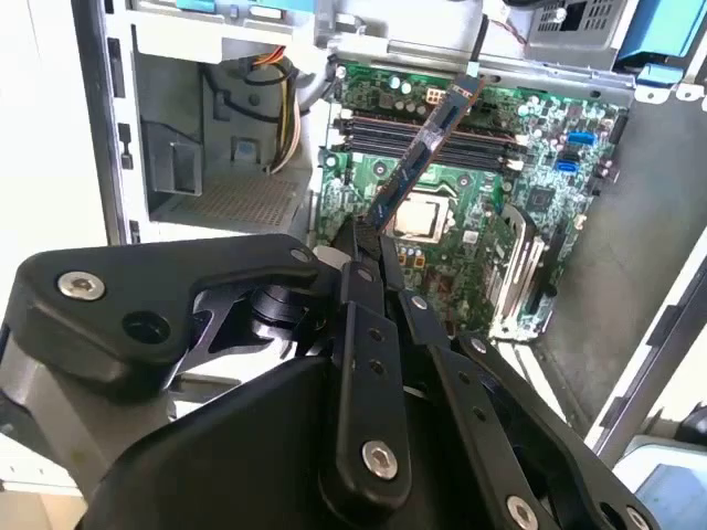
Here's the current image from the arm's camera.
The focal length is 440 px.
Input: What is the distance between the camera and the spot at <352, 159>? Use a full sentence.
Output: The photo places the spot at <352, 159> at a depth of 380 mm.
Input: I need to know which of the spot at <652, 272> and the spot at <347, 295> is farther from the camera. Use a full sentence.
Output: Of the spot at <652, 272> and the spot at <347, 295>, the camera is farther from the spot at <652, 272>.
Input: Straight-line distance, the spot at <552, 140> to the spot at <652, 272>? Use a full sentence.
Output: In the real scene, the spot at <552, 140> and the spot at <652, 272> are separated by 129 mm, point to point.
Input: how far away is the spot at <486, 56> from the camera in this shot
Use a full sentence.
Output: The depth of the spot at <486, 56> is 354 mm.
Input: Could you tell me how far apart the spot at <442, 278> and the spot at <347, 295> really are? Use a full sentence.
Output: The 3D distance between the spot at <442, 278> and the spot at <347, 295> comes to 334 mm.
